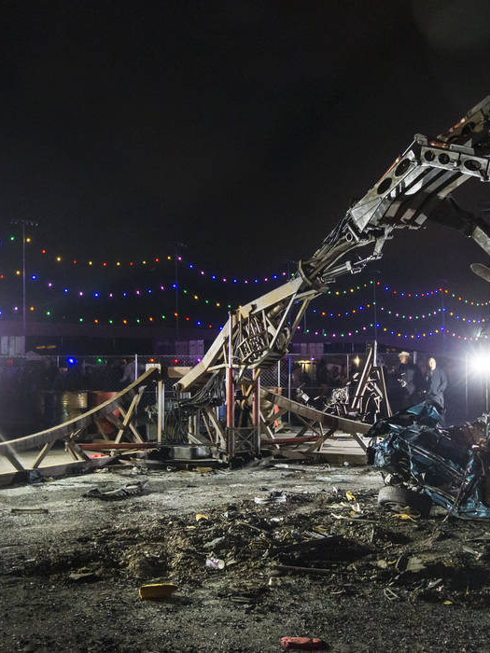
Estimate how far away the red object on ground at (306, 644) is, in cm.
384.0
